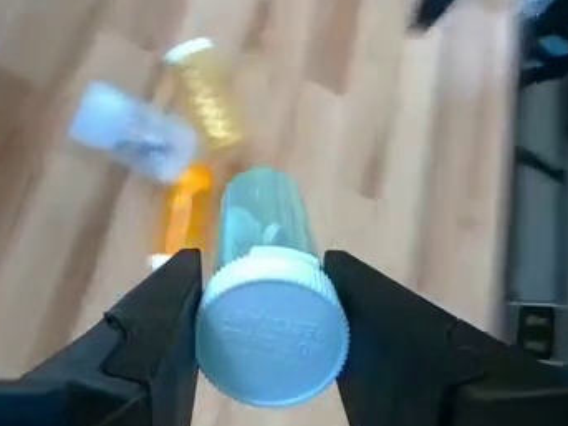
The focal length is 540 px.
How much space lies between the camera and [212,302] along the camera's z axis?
87 millimetres

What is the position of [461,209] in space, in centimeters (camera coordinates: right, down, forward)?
(14.2, -0.3, 45.4)

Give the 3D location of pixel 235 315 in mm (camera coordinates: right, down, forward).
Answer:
(-8, 17, 88)

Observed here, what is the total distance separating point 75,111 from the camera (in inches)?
10.92

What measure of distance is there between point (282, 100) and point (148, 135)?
0.117 metres

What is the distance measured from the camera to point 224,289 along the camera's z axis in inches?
3.41

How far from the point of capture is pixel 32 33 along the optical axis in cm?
26.9

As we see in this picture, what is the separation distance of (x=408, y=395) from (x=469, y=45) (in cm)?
48.6

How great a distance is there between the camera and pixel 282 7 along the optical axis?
375 mm

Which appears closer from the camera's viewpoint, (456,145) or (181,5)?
(181,5)

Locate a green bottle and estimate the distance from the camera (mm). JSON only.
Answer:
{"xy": [265, 279], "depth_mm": 86}

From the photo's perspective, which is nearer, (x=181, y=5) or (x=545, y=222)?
(x=181, y=5)

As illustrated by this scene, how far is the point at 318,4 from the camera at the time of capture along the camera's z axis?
396mm

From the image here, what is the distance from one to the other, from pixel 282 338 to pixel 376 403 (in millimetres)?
17

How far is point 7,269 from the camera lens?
24.8cm

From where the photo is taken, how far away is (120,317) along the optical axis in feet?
0.240

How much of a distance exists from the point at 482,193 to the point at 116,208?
320 millimetres

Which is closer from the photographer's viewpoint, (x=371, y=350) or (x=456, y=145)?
(x=371, y=350)
